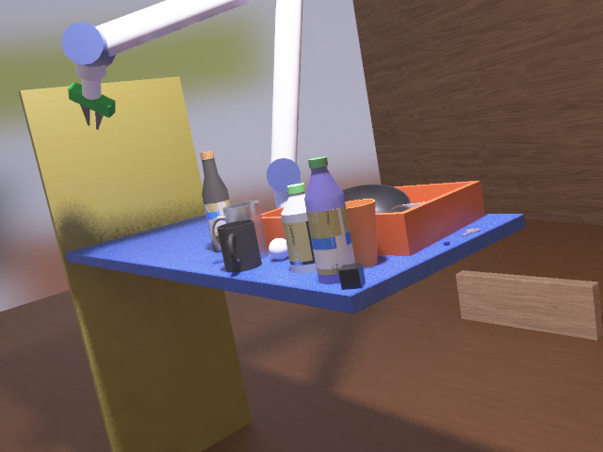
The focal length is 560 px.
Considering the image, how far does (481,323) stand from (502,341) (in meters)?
0.242

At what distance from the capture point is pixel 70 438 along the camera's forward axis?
7.702 ft

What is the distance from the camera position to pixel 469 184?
3.770 feet

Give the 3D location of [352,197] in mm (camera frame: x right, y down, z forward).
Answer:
(113, -63, 1244)

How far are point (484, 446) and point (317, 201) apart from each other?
51.62 inches

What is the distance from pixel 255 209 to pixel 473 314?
195.7cm

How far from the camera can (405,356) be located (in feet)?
8.363

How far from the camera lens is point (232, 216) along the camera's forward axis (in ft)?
3.727

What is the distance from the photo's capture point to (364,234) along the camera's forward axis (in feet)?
3.054

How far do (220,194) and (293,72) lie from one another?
1.300 ft

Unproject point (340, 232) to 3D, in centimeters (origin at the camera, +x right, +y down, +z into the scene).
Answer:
(6.0, 0.9, 87.3)

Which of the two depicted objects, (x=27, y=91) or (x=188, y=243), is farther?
(x=27, y=91)

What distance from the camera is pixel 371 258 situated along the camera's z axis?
0.947 meters

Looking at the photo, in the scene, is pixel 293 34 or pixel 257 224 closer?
pixel 257 224

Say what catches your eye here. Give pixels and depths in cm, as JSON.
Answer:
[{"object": "cup", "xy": [363, 231], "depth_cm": 92.9}, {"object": "mug", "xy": [239, 246], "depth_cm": 106.7}, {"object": "bottle", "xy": [298, 232], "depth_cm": 96.8}]

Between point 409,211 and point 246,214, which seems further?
point 246,214

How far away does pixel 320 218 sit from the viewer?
86.7cm

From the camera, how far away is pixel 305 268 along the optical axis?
979 millimetres
